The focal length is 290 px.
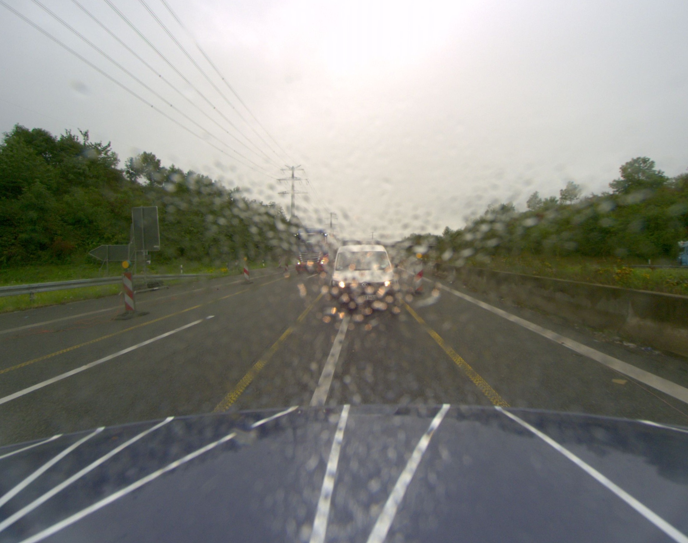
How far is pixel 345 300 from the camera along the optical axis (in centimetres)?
702

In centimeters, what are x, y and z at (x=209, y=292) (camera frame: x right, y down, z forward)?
(-631, 95, 1394)

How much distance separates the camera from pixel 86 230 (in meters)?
27.9

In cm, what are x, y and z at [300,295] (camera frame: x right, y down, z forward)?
(-176, 96, 1198)

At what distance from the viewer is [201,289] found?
592 inches

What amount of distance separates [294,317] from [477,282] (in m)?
7.57

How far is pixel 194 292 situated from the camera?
13870 millimetres

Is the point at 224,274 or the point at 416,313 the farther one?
the point at 224,274

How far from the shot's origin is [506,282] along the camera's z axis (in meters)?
9.05

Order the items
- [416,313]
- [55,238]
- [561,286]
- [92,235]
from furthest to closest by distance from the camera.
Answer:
[92,235], [55,238], [416,313], [561,286]

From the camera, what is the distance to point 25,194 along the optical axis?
27.1 m

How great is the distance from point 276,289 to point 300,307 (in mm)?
5322

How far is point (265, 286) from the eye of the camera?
623 inches

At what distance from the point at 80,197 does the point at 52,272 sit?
1033 centimetres

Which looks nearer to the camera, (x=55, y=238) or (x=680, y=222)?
(x=55, y=238)

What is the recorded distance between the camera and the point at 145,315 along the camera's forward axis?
883 centimetres

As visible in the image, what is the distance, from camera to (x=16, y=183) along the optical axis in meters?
28.2

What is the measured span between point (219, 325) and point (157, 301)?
584cm

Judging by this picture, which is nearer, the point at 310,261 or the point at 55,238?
the point at 310,261

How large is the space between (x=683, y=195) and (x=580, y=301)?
66.0 meters

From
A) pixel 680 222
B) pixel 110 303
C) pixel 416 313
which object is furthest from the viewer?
pixel 680 222

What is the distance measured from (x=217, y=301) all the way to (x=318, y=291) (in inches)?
160

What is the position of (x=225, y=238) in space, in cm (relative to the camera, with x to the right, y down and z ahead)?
(-1660, -462, 4132)
